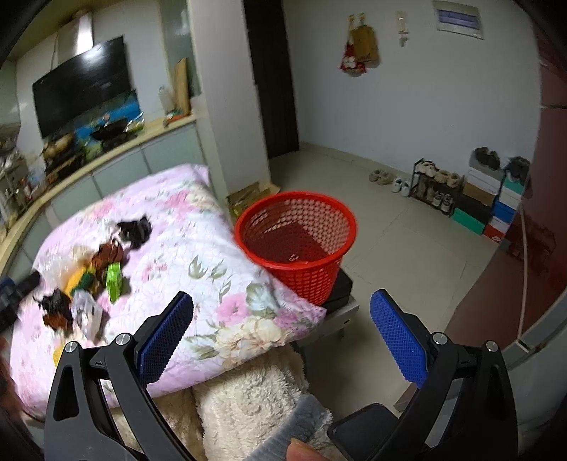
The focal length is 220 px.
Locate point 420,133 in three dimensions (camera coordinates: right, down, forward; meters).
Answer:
(1.136, -0.811, 1.386)

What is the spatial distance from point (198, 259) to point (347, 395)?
0.739 m

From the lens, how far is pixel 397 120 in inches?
58.89

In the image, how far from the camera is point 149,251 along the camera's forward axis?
1.084 feet

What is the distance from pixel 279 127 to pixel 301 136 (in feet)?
1.190

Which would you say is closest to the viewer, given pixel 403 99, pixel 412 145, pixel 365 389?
pixel 365 389

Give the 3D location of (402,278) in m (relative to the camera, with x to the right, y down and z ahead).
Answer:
(0.625, 0.236, 0.987)

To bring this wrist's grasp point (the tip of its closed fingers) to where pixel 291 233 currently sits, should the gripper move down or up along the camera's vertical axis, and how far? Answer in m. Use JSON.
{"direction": "up", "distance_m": 0.035}

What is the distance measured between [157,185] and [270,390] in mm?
584

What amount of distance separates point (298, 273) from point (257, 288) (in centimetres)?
6.8

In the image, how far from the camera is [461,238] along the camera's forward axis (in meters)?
1.116

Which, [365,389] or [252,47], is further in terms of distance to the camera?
[252,47]

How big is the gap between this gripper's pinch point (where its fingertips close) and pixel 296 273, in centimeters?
17.3

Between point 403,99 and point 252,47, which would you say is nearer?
point 403,99

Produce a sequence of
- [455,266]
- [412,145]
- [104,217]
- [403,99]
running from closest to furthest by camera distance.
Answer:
1. [104,217]
2. [455,266]
3. [403,99]
4. [412,145]

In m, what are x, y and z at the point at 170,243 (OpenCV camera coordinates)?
(-0.188, 0.017, 0.334)

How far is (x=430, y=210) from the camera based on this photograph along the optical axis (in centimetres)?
138.0

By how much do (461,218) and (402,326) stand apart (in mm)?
1697

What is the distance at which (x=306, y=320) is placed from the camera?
26.2 cm

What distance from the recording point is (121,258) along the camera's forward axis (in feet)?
1.007

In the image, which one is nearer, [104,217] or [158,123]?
[104,217]

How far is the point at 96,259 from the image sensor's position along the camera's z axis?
0.265m

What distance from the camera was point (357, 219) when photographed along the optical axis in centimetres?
140.3

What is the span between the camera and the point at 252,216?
419 millimetres

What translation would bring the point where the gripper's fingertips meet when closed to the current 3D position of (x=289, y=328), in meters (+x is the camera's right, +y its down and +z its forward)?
(0.007, 0.070, 0.097)

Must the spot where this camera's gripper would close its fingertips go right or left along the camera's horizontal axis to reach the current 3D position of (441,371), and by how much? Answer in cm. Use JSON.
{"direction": "right", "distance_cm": 4.9}

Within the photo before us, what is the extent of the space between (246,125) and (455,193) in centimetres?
150.4
